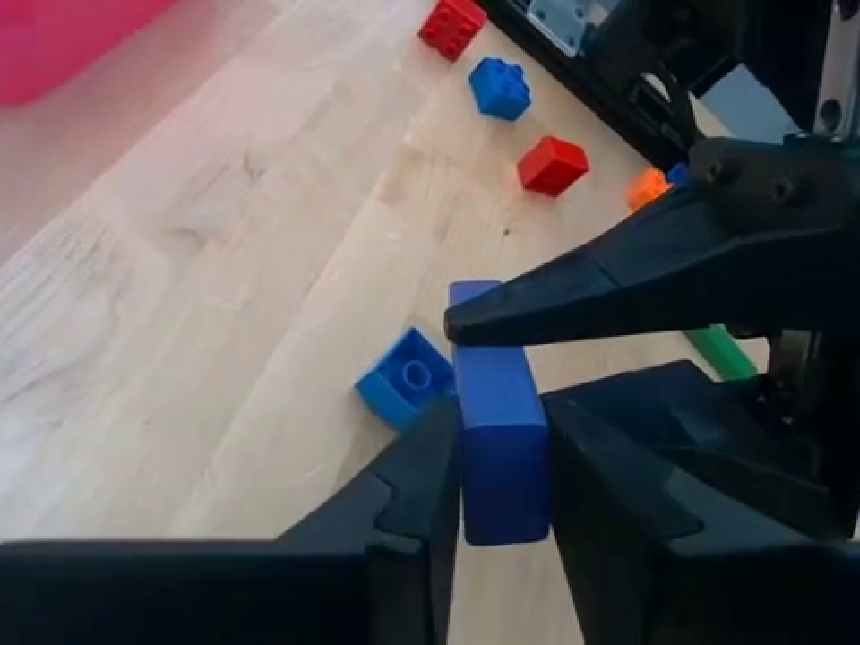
(1) If y increases upward from the bottom of the image, is the y of the small blue cube near <498, 83> minus the y of the smooth blue plastic block near <502, 412> negative or positive?
(a) negative
(b) positive
Solution: b
(2) If a sensor reports each object's distance from the lens in meters, which reading would be lower, the small blue cube near <498, 83> or the smooth blue plastic block near <502, 412>?
(a) the small blue cube
(b) the smooth blue plastic block
Solution: b
